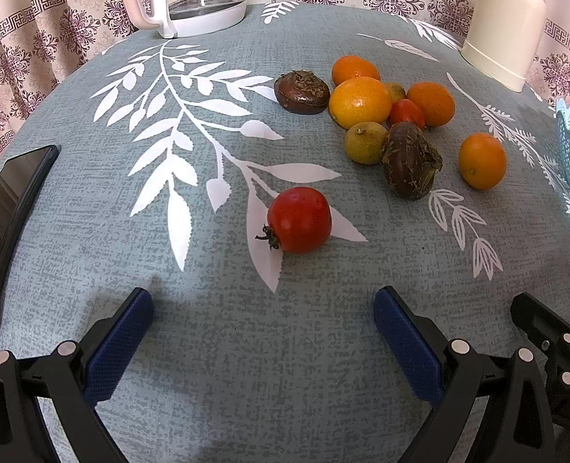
Give me the range from the camera to the spot at (48, 311). In inches, please. about 3.8 in
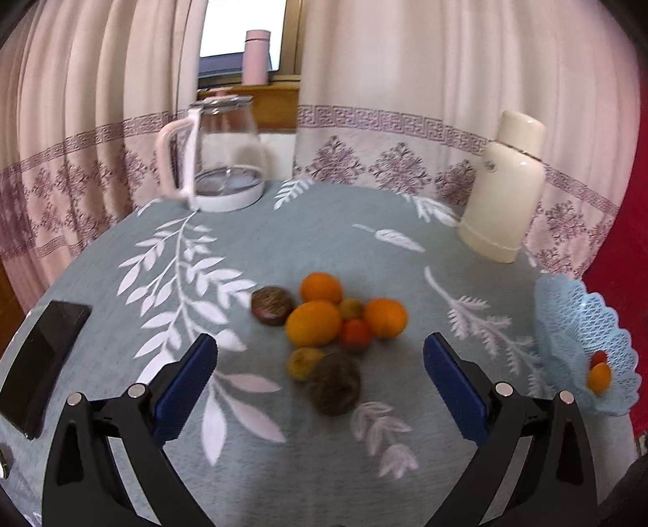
Give me the range from the camera to the round table at (278, 240). In inches, please. about 13.1 in
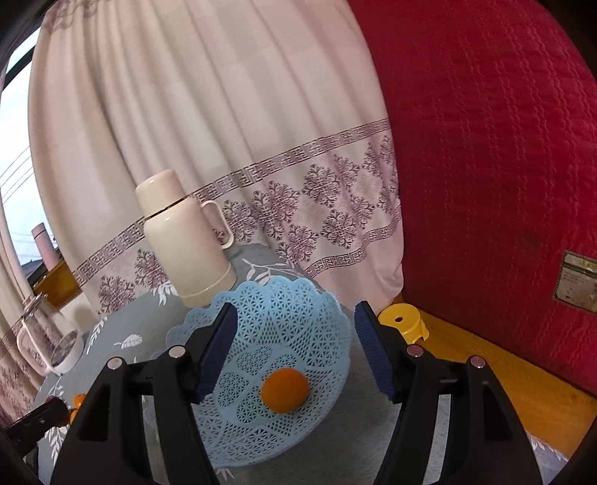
Give me the range from the camera to the spot at (453, 150). In inches, please. about 24.9 in
